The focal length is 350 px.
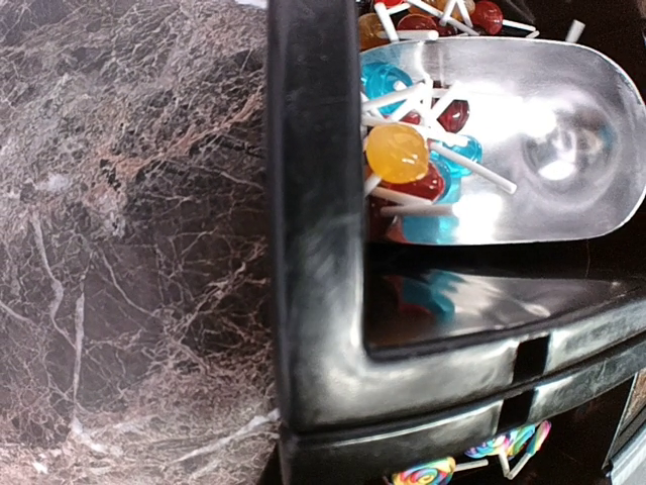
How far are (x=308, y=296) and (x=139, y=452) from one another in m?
0.132

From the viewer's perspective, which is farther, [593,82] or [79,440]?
[79,440]

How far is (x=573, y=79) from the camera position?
0.080 meters

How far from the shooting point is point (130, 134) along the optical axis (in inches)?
3.90

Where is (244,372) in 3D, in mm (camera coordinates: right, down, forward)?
(-25, 45, 115)

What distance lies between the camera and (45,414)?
0.103 meters

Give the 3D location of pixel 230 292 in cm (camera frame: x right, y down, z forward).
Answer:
(-2.7, 1.6, 11.1)

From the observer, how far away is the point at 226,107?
0.104 meters

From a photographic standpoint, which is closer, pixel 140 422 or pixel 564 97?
pixel 564 97

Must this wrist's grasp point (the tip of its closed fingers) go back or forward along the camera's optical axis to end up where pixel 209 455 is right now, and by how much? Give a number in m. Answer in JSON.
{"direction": "forward", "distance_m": 0.025}

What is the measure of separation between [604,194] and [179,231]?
141mm

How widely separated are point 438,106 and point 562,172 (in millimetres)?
48

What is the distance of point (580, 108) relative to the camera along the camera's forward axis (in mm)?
84

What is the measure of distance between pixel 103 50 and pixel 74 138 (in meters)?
0.033

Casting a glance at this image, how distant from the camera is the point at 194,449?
116 mm

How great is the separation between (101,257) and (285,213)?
0.097 metres

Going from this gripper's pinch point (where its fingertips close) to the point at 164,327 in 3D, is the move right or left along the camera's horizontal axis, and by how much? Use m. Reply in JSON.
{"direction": "left", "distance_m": 0.054}

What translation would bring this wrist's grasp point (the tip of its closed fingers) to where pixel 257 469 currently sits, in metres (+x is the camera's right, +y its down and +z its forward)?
(-0.026, 0.039, 0.029)

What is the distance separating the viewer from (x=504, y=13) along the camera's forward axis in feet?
0.366

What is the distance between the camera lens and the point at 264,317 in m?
0.114

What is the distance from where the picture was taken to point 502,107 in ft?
0.316

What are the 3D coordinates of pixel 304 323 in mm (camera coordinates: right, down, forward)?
(-1, 8, 35)

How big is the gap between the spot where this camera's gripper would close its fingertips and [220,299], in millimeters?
52

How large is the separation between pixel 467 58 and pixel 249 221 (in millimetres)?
87

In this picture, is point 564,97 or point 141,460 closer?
point 564,97
